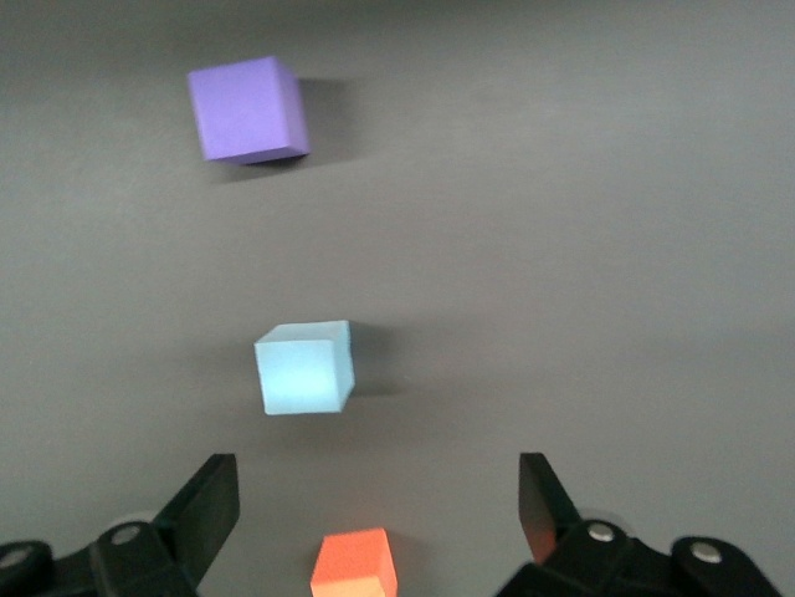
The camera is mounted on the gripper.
If a spotlight crossed the photo starting at the left edge, would it light the purple block at (246, 102) after or before lighting the centre?
Answer: before
Sweeping your gaze up the frame from its lower edge, which would you notice first, the orange block at (354, 566) or the blue block at (304, 363)?
Answer: the orange block
After applying np.flipud to the image, which would appear higher, the purple block at (246, 102) or the blue block at (304, 363)?
Answer: the blue block
